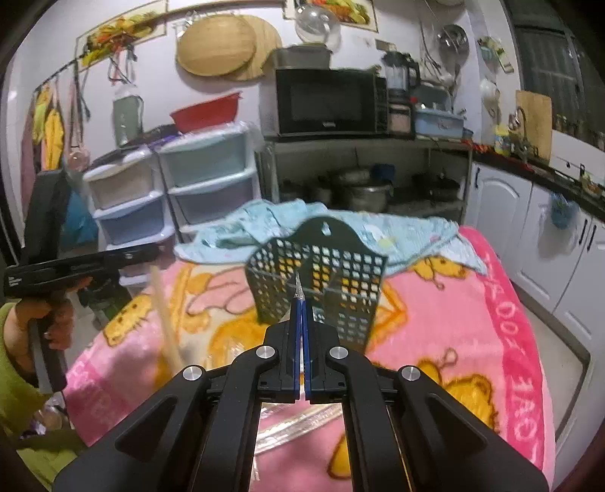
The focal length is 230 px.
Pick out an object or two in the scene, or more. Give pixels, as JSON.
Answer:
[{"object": "basket", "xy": [321, 280]}]

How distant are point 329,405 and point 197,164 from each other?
0.79m

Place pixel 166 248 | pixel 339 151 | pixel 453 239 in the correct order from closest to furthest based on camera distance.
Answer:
pixel 453 239 < pixel 166 248 < pixel 339 151

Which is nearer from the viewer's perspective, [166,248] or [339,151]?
[166,248]

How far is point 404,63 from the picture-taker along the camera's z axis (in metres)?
0.72

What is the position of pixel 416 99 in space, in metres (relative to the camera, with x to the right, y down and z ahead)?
(0.608, -0.779, 0.918)

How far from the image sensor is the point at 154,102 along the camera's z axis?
77.8cm

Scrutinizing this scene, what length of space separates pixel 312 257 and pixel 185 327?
251mm

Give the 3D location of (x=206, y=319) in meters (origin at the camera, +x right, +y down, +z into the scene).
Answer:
(-0.164, 0.123, 0.369)

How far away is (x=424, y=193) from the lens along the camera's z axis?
3.930ft

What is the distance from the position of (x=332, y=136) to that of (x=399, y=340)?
74.0 cm

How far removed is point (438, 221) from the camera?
1.856ft

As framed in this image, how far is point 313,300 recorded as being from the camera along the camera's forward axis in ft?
0.90

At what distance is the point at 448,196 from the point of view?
1.13 metres

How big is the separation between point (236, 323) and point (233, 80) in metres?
1.06

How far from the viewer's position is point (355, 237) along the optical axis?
292 mm

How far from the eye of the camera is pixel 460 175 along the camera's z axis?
114.9 cm

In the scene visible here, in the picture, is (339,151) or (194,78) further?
(339,151)
